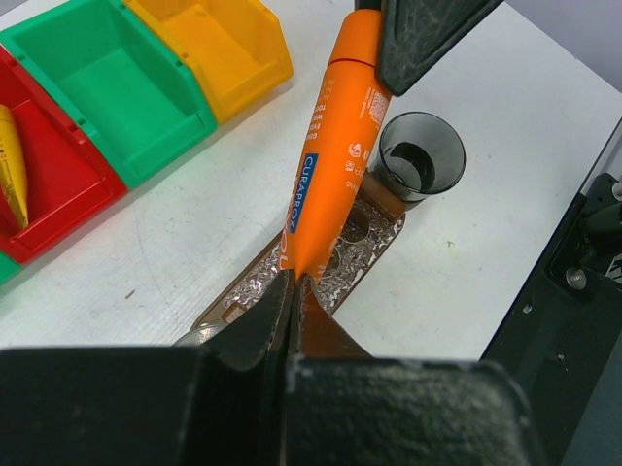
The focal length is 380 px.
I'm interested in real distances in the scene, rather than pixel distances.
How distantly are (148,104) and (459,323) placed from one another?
1.486 feet

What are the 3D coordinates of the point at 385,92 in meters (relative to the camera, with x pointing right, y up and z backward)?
(0.030, 0.056, -0.148)

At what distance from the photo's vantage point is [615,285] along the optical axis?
1.658 ft

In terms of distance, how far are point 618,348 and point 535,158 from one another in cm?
27.1

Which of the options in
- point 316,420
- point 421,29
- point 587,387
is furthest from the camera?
point 587,387

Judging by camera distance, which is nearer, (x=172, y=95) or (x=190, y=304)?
(x=190, y=304)

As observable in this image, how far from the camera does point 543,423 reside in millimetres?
437

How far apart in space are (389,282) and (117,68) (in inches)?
16.37

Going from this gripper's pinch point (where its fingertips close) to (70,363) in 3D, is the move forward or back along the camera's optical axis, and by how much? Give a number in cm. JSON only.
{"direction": "back", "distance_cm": 11.7}

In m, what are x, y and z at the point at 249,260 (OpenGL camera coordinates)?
(-0.066, -0.026, -0.427)

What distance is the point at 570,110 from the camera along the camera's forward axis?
0.582 meters

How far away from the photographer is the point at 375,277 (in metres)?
0.449

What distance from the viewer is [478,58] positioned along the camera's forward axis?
574 millimetres

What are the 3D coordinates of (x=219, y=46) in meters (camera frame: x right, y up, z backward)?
(-0.116, 0.247, -0.489)

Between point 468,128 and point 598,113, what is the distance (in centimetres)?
23.9

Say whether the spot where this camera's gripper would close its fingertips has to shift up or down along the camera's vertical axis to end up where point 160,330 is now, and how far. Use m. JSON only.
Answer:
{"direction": "down", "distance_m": 0.079}

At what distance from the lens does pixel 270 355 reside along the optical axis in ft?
0.237

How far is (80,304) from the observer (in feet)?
1.256

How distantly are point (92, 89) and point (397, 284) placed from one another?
0.425 metres

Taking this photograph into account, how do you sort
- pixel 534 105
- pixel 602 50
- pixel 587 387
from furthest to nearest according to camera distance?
pixel 602 50 > pixel 534 105 > pixel 587 387

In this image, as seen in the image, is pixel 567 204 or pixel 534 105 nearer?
pixel 567 204

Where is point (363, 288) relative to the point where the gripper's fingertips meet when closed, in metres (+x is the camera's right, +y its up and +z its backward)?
(0.069, -0.042, -0.293)

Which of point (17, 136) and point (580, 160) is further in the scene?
point (580, 160)

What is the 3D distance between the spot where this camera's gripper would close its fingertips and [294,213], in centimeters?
2.7

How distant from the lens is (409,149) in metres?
0.399

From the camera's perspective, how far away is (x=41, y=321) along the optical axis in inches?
14.65

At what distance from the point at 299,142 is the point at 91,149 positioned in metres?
0.231
